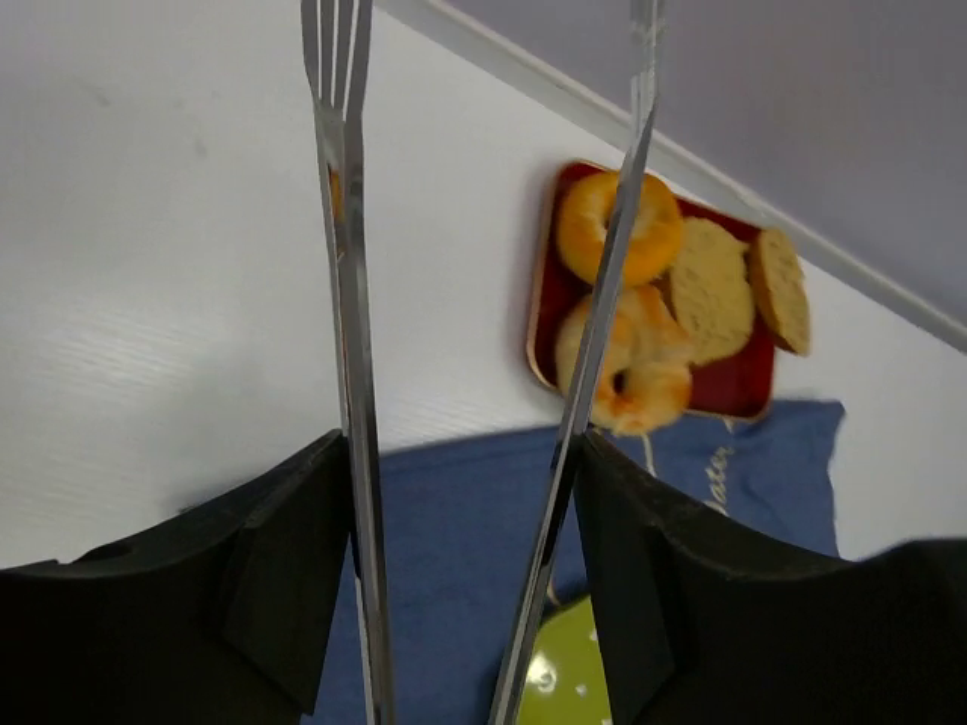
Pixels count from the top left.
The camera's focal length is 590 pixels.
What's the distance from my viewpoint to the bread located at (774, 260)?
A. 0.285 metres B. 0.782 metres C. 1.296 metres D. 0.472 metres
D. 0.472 metres
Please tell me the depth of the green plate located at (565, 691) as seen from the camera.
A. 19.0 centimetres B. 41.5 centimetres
B. 41.5 centimetres
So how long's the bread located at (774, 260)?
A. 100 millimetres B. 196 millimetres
A. 100 millimetres
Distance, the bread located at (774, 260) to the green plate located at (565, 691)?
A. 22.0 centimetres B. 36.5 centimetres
B. 36.5 centimetres
